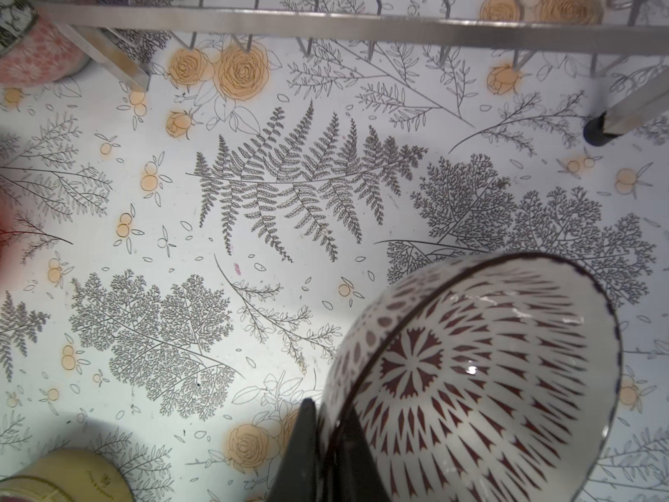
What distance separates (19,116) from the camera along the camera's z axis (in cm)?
20.4

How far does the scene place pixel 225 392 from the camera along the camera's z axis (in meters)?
0.184

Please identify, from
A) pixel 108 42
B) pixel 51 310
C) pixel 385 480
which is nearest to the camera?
pixel 385 480

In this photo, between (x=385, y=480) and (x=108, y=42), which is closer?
(x=385, y=480)

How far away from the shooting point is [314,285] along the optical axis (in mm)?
184

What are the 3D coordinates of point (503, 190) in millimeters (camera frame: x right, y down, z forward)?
(106, -35, 181)

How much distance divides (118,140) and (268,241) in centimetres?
13.3

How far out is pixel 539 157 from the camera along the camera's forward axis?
181 millimetres

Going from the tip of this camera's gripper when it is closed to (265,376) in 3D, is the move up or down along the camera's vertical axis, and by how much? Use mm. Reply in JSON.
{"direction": "down", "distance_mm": 26}

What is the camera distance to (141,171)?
195mm

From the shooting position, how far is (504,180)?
18.1 centimetres

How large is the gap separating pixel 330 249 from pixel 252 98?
0.368 ft

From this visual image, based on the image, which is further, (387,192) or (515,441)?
(387,192)

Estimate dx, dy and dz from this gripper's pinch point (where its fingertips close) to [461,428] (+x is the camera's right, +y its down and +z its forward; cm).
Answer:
(6.2, 2.5, 3.7)

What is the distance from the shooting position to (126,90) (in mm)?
200

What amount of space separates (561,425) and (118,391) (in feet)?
0.832

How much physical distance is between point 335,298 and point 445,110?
134mm

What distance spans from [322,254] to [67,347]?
194 millimetres

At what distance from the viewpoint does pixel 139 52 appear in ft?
0.658

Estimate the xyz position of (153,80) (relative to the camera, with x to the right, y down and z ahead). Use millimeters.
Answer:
(-132, -115, 199)

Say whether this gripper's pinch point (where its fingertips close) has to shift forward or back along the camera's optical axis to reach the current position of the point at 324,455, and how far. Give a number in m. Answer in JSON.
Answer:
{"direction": "back", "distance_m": 0.025}

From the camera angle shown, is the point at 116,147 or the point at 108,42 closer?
the point at 108,42

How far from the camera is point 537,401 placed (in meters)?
0.124

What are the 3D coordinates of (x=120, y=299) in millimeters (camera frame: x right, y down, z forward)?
(-152, 32, 191)

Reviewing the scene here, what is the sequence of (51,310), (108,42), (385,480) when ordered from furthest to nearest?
(51,310), (108,42), (385,480)

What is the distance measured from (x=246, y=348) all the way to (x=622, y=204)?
9.78 inches

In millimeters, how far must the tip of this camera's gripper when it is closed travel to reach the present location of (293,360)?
92
